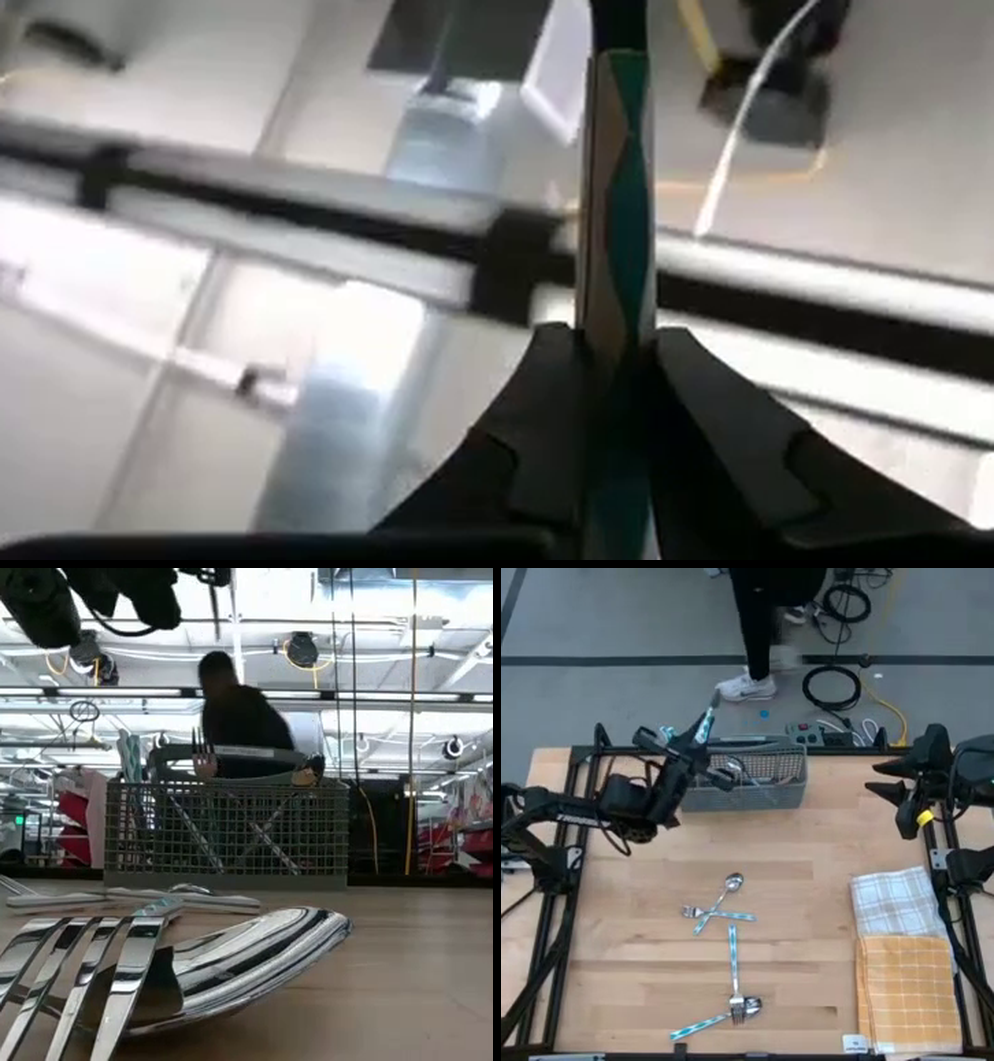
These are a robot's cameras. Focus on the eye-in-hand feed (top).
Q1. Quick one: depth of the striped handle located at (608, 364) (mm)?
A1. That's 94 mm.

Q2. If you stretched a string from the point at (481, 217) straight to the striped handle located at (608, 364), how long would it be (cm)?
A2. Straight line: 168.2 cm.

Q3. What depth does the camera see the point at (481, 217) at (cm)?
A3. Somewhere near 176.9 cm.

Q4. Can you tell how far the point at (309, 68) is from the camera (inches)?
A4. The depth is 121.3 in.

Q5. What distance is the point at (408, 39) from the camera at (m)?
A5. Its depth is about 2.550 m.

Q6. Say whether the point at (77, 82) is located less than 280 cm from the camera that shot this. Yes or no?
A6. No.

